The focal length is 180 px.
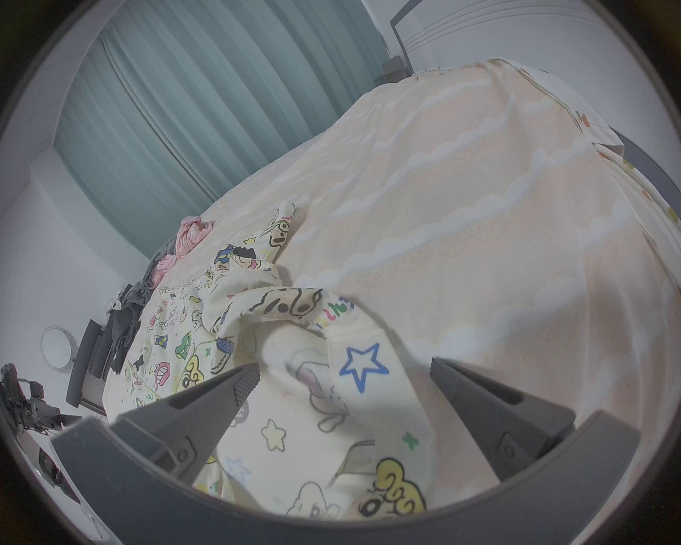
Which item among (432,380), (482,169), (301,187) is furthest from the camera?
(301,187)

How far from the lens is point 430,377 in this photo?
7.9cm

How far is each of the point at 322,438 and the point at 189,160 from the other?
1.87m

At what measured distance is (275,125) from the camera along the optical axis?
103.9cm

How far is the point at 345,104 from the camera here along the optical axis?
101.0cm

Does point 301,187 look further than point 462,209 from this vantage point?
Yes

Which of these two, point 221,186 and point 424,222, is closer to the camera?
point 424,222

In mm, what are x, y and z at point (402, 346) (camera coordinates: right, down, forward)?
(35, 41, 95)

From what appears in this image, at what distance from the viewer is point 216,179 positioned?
49.44 inches

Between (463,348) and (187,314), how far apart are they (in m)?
0.34

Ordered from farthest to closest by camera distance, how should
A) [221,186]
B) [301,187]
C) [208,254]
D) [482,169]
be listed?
[221,186] > [208,254] > [301,187] > [482,169]

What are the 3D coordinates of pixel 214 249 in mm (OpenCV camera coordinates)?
(-307, -55, 392)

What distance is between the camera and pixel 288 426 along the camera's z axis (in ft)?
0.30

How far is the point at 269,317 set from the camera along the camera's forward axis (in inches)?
4.54

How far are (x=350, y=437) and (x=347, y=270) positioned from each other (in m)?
0.11

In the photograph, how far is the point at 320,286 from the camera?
15.3 centimetres

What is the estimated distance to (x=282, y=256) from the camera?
209mm

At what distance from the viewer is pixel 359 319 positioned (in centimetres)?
10.4

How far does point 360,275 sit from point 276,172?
68.2 cm

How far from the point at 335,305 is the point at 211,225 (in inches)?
29.00

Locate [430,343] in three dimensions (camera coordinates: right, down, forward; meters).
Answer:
(0.048, 0.038, 0.088)

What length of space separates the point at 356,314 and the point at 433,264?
59mm

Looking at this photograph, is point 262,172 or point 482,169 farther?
point 262,172
